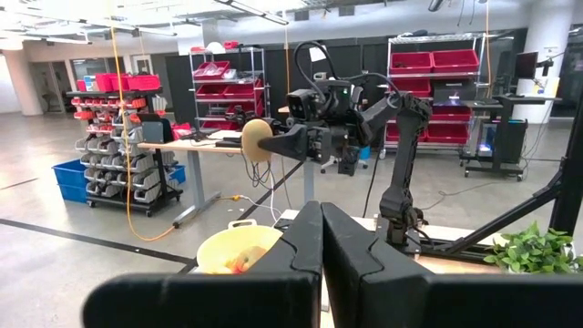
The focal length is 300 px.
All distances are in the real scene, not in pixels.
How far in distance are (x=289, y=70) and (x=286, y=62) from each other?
0.149 metres

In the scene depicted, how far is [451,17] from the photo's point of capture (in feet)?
14.543

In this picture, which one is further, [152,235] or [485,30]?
[485,30]

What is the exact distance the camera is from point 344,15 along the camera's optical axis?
4821 mm

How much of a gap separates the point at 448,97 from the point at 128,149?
3978 mm

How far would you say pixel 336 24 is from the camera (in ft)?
16.011

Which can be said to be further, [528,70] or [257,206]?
[528,70]

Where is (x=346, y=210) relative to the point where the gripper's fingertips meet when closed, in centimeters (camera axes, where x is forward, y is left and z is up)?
(282.2, -51.2, -42.0)

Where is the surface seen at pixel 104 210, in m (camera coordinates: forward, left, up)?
(3.094, 2.006, -0.458)

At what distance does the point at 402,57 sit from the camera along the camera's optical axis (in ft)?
13.832

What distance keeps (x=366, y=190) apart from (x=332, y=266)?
3.423m

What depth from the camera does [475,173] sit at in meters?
3.786

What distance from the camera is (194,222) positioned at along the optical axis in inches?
110.22

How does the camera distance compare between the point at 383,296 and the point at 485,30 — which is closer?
the point at 383,296

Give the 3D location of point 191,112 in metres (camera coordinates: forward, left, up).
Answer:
(5.455, 1.894, 1.003)

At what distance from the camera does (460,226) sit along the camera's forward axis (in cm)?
258.1

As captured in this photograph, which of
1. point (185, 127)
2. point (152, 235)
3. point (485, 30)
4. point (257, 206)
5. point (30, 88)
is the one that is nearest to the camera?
point (152, 235)

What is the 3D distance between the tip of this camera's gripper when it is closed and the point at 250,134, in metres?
0.379

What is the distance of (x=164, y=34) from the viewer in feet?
17.606

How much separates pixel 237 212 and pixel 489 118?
330.1cm

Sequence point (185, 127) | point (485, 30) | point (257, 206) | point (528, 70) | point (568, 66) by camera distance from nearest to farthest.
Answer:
point (185, 127), point (257, 206), point (528, 70), point (568, 66), point (485, 30)

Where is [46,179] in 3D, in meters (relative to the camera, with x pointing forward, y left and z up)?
(4.013, 3.412, -0.183)

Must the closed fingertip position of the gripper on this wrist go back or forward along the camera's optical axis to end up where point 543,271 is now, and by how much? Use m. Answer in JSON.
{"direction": "forward", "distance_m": 0.481}

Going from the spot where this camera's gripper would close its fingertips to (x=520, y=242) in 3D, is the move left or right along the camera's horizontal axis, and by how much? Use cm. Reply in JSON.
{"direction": "right", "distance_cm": 47.1}

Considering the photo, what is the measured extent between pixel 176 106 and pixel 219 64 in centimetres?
119.3

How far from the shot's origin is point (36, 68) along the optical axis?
5506 mm

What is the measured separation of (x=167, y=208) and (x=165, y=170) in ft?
1.297
